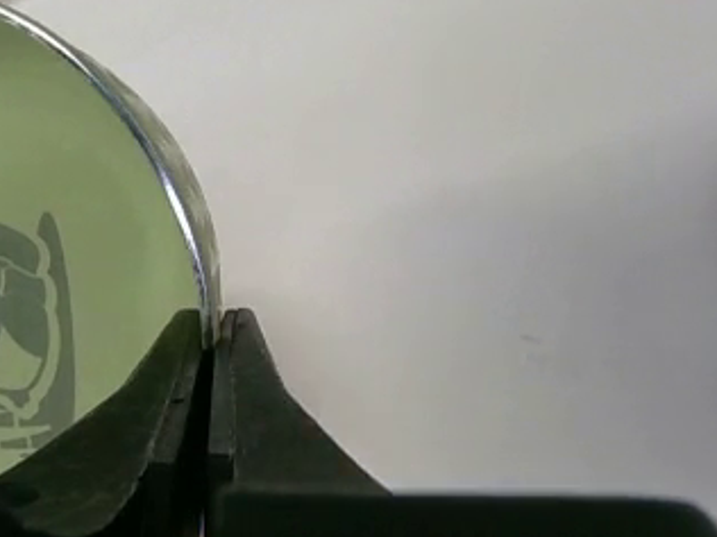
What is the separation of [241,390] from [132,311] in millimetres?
80

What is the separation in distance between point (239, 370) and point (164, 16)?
418 millimetres

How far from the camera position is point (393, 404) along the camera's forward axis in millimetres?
411

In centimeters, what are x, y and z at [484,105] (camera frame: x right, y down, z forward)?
(5.8, -7.7, 42.6)

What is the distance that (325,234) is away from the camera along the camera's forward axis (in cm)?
43.5

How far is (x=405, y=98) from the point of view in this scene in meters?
0.44

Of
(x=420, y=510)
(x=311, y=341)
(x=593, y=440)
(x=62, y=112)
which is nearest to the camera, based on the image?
(x=420, y=510)

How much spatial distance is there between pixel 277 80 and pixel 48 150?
0.993 ft

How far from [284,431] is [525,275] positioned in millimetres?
325

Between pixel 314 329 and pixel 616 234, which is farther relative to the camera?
pixel 314 329

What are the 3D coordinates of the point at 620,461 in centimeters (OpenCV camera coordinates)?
(10.5, 7.8, 38.2)

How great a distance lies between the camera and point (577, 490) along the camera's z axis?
1.261 feet

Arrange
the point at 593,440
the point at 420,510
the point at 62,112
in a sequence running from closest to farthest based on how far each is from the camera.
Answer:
the point at 420,510 < the point at 62,112 < the point at 593,440

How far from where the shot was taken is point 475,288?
411mm

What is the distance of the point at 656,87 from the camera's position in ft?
1.33

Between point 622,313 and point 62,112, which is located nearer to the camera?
point 62,112

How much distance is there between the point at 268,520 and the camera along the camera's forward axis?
0.109 feet

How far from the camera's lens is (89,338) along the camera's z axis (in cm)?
17.9

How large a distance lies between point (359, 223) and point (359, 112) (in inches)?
2.24

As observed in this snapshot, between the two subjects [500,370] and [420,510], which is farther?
[500,370]

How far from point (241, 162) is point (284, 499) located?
0.43 meters

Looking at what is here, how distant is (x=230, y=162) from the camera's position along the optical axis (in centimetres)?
45.8

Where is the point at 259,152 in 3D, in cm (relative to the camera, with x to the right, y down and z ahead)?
(-5.1, -6.0, 45.4)
